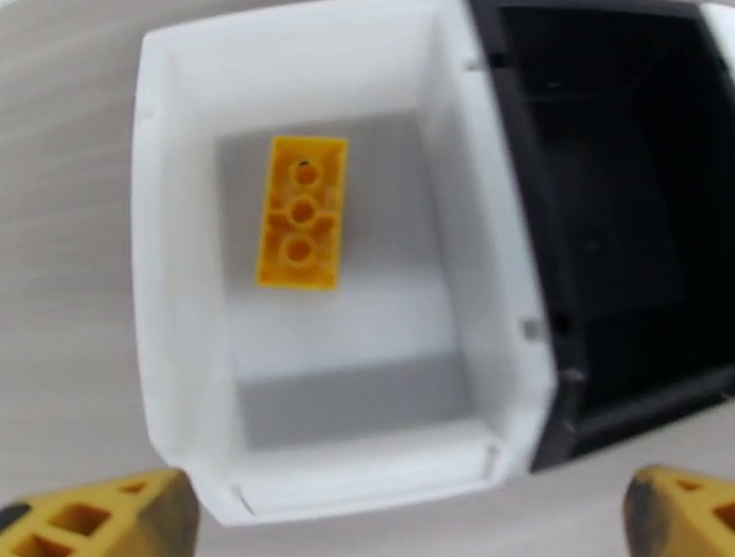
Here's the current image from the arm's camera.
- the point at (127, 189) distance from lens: 233 mm
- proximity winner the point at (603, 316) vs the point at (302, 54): the point at (302, 54)
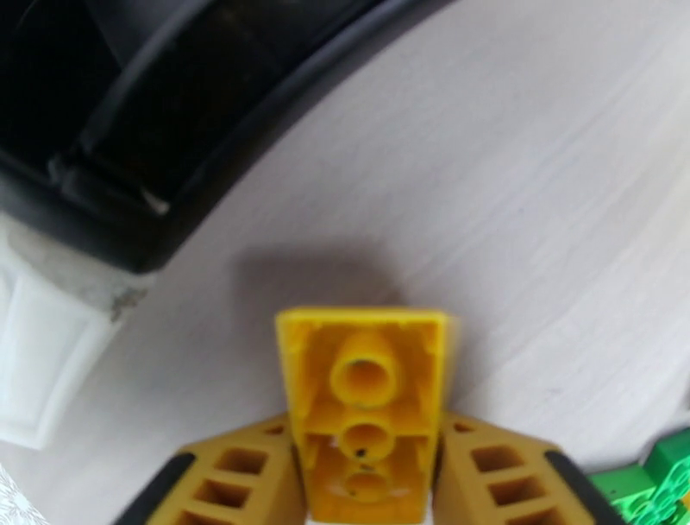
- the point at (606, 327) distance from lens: 85 mm
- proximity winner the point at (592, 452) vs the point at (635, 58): the point at (635, 58)
